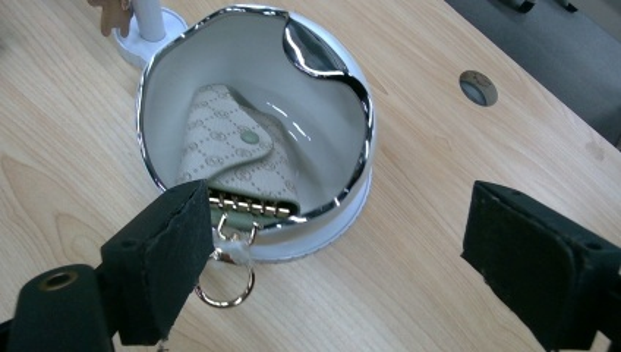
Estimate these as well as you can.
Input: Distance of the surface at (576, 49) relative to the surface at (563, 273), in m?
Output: 1.793 meters
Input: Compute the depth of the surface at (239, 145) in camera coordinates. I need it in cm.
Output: 16.8 centimeters
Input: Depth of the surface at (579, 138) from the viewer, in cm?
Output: 35.6 centimeters
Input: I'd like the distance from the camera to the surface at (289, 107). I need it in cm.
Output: 21.8 centimeters
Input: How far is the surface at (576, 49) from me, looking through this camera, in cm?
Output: 136.0 centimeters
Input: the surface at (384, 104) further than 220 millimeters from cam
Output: Yes
